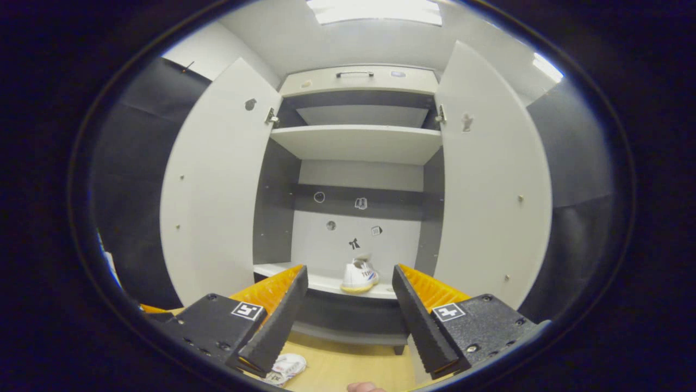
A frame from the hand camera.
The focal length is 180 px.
Which of the spot at pixel (x=236, y=185) and the spot at pixel (x=386, y=202) is at the front, depth-wise?
Answer:
The spot at pixel (x=236, y=185)
Depth to the spot at pixel (x=337, y=256), please. Answer in millimeters.
Answer:
About 613 mm
For the spot at pixel (x=364, y=245) and the spot at pixel (x=406, y=83), whose distance to the camera is larger?
Answer:
The spot at pixel (x=364, y=245)
